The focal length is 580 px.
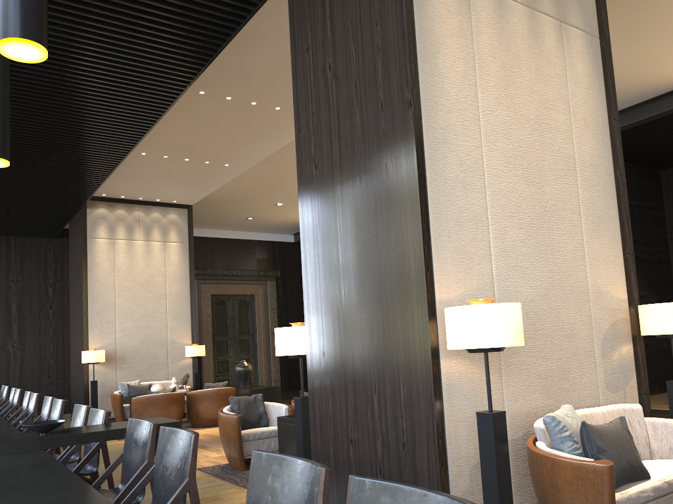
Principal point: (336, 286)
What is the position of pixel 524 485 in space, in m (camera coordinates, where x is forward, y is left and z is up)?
(3.38, -1.09, -1.16)

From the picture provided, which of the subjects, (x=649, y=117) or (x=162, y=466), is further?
(x=649, y=117)

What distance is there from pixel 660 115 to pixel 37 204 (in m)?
10.1

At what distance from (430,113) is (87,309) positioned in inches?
351

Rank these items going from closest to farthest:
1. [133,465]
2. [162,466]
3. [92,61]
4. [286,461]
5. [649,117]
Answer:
[286,461] < [162,466] < [133,465] < [92,61] < [649,117]

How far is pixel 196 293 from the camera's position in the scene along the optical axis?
14836 mm

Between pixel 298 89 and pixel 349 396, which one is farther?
pixel 298 89

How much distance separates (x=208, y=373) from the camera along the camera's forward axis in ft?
48.6

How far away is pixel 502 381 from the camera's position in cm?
339

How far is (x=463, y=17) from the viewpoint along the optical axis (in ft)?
11.7

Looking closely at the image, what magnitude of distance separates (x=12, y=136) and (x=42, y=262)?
6.52 m

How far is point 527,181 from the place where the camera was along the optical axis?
3733mm

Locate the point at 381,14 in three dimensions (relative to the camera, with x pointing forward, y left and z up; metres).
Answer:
(3.43, -0.27, 1.60)

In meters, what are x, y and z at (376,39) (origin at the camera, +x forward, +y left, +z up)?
(3.47, -0.24, 1.48)

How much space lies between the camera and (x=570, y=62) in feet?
13.7

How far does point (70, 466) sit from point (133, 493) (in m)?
1.51

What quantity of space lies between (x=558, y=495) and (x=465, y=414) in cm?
61

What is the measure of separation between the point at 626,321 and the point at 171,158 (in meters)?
7.03

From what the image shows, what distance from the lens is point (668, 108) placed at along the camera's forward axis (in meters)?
8.14

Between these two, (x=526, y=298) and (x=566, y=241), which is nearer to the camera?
(x=526, y=298)

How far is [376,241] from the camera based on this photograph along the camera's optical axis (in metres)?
3.45

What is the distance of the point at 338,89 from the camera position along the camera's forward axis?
149 inches

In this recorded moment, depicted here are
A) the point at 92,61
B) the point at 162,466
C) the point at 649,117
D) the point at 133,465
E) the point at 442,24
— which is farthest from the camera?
the point at 649,117
